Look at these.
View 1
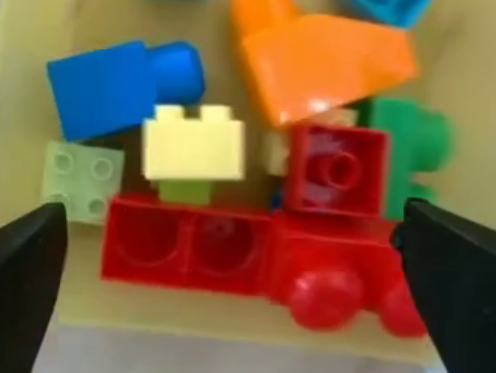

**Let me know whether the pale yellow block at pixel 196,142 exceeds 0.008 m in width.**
yes

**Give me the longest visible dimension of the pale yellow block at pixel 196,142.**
0.034 m

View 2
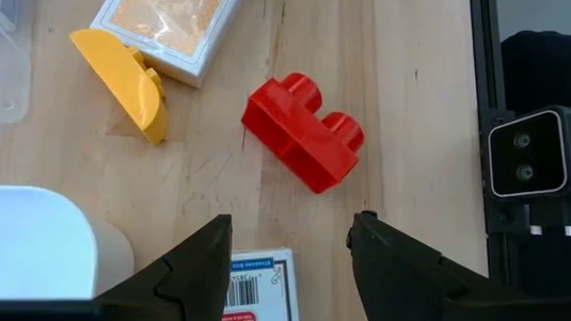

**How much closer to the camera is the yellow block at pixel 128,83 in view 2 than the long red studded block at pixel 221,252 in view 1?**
0.028 m

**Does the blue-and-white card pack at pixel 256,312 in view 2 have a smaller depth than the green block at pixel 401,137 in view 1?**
yes

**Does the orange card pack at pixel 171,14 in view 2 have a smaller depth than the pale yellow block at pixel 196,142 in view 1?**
no

